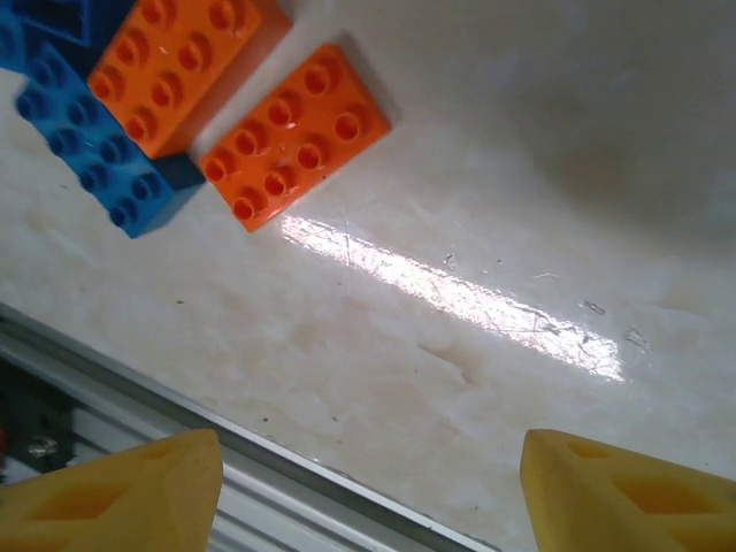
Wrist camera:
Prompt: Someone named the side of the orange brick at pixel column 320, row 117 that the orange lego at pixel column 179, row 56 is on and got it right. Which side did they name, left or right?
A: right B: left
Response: B: left

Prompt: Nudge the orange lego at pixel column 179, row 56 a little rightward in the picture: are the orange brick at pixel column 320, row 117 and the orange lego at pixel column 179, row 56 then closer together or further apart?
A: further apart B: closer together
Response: B: closer together

